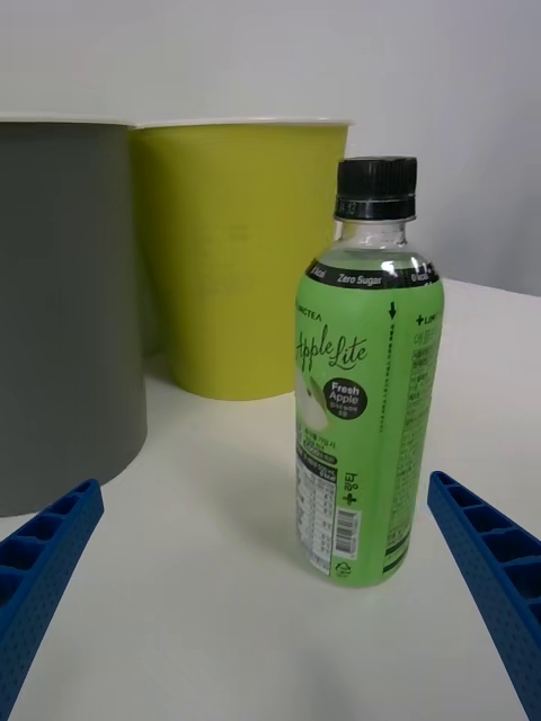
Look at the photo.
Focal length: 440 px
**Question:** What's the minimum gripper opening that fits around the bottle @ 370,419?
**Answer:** The real width of the bottle @ 370,419 is roughly 6 cm.

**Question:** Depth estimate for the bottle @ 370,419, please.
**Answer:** The depth of the bottle @ 370,419 is 19 cm.

